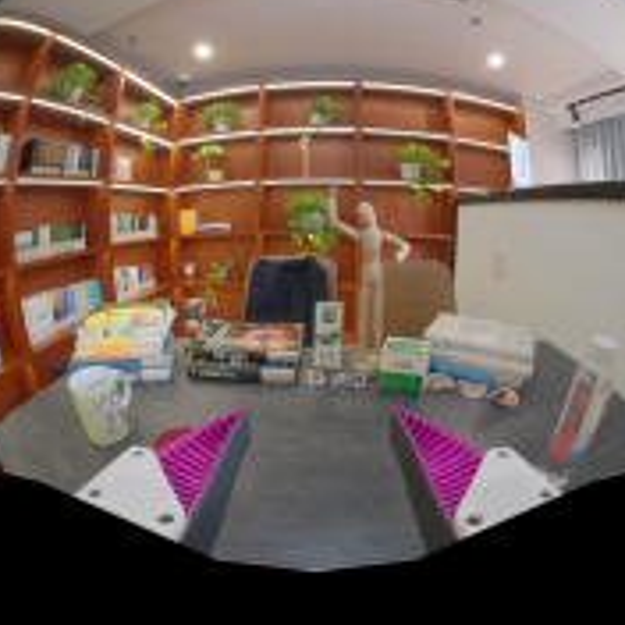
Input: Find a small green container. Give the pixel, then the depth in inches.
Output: (403, 360), 20.2 inches
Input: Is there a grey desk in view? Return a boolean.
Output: true
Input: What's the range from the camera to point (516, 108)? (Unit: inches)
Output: 71.5 inches
